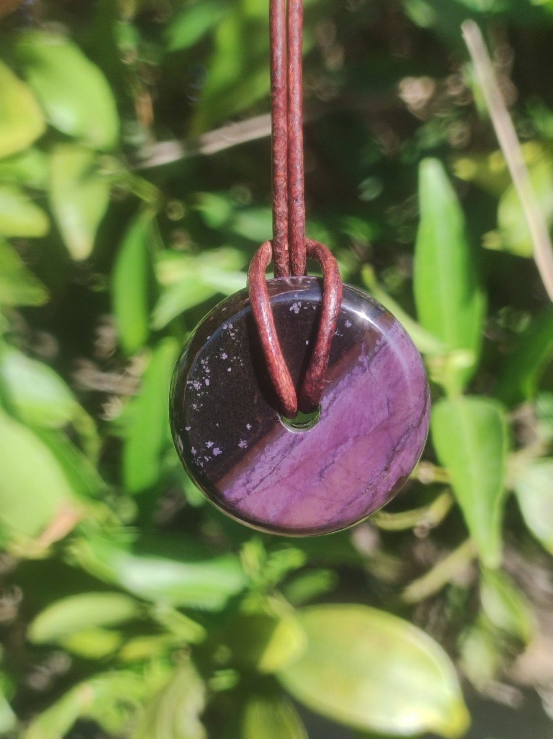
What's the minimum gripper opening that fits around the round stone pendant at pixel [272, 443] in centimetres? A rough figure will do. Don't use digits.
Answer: four centimetres
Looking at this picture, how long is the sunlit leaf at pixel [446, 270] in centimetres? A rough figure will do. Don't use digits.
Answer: four centimetres
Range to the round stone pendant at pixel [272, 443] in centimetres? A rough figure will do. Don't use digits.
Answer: thirteen centimetres
